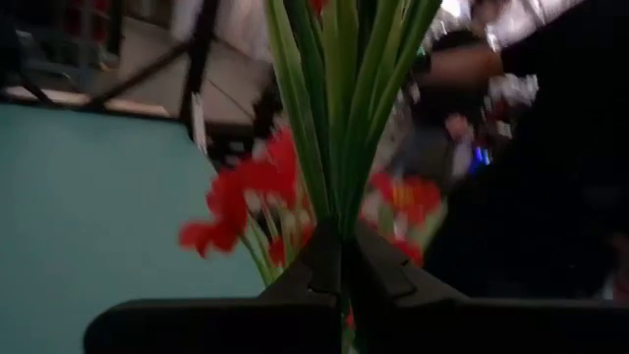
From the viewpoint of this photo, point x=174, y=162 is 664 millimetres away.
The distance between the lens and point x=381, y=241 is 87 millimetres.
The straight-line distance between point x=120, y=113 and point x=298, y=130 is 827 millimetres.
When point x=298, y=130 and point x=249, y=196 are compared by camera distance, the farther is point x=249, y=196.
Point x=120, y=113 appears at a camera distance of 765 millimetres.
